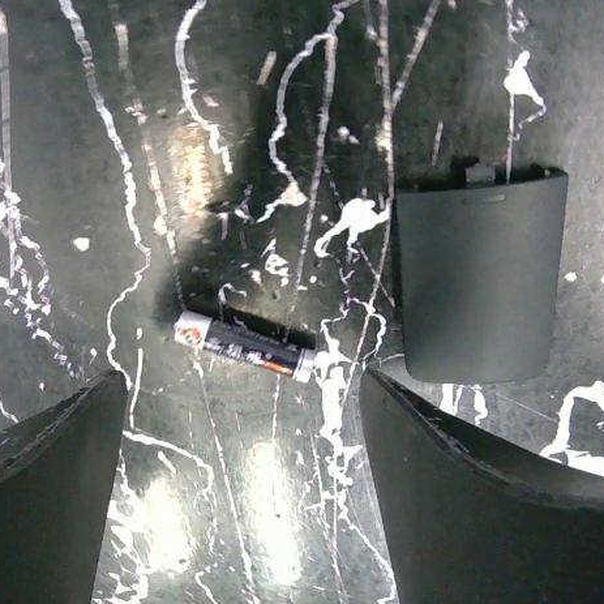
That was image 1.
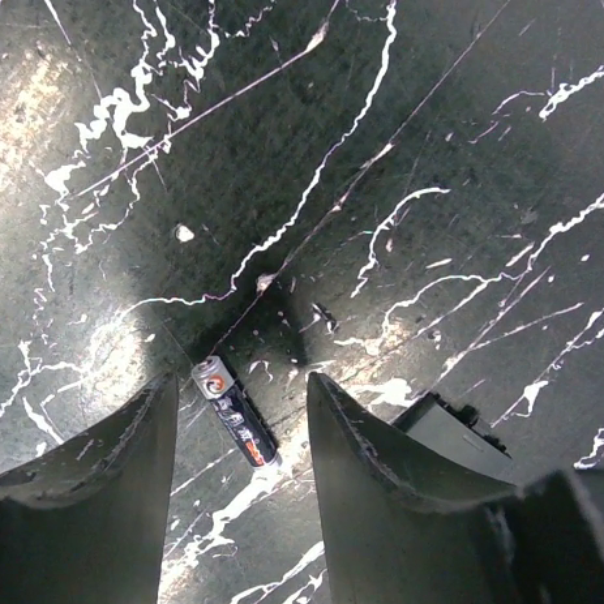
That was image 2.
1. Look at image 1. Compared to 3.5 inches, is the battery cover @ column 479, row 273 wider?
no
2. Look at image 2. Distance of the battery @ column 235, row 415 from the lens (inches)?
about 6.2 inches
